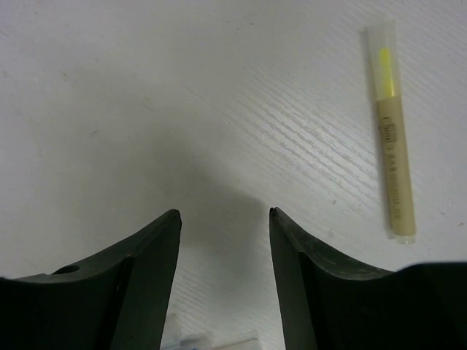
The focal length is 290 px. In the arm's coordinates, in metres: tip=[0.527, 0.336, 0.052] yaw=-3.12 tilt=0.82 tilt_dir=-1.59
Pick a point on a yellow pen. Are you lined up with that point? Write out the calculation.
Yellow pen: pixel (381, 34)
Where the gripper would land if it went straight down: (224, 210)
Offset right in the picture ≈ 0.087 m
Offset up in the picture ≈ 0.094 m
Picture right, in the arm's axes = (cos(yaw), sin(yaw)) = (cos(-3.12), sin(-3.12)) = (-1.000, -0.022)
Picture up, in the arm's axes = (-sin(yaw), cos(yaw)) = (0.022, -1.000)
Move = offset right × picture right + offset up × picture up = 0.087 × (-1.000, -0.022) + 0.094 × (0.022, -1.000) = (-0.085, -0.096) m
New position = tip + move = (0.527, 0.336) + (-0.085, -0.096) = (0.442, 0.240) m
Length of the move = √((-0.085)² + (-0.096)²) = 0.128 m
Lined up (within 0.02 m)? 0.128 ≥ 0.02, so no
